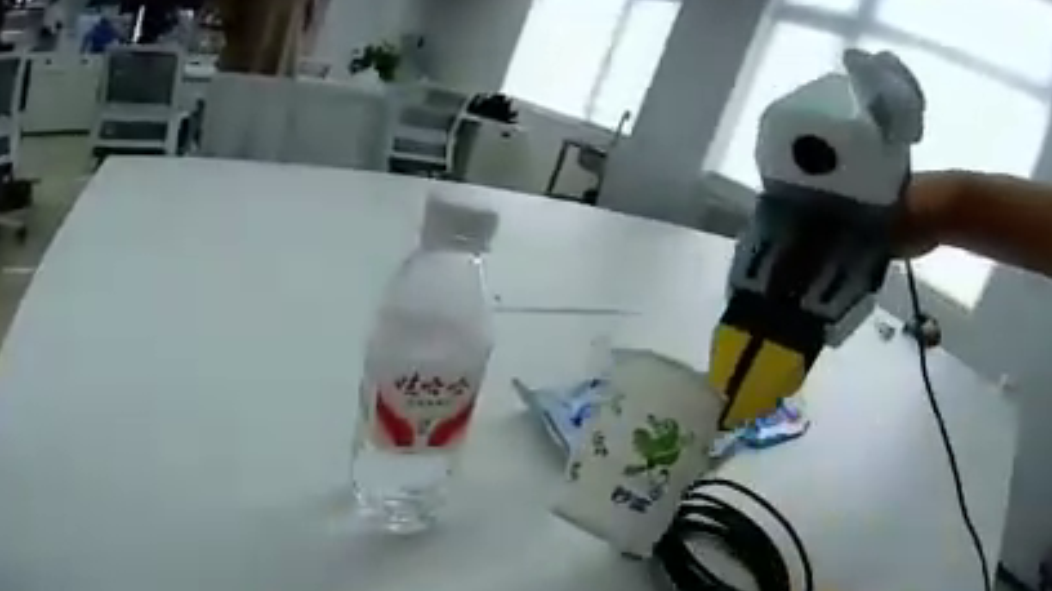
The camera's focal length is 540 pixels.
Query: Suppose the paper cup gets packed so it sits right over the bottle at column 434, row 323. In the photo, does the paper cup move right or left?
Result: Left.
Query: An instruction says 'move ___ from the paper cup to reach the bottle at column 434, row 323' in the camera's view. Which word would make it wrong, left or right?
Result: Right.
